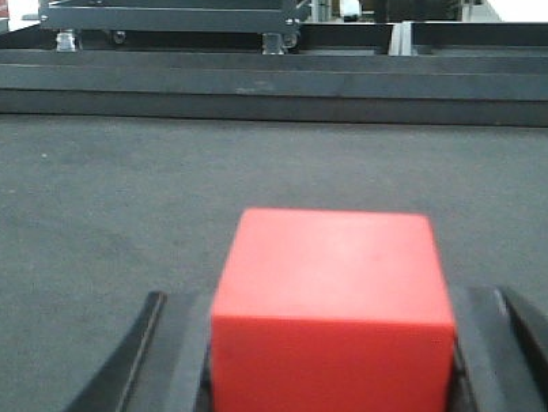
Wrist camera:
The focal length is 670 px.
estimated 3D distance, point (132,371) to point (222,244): 575 mm
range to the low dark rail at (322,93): 970 mm
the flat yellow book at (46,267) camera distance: no flat yellow book visible
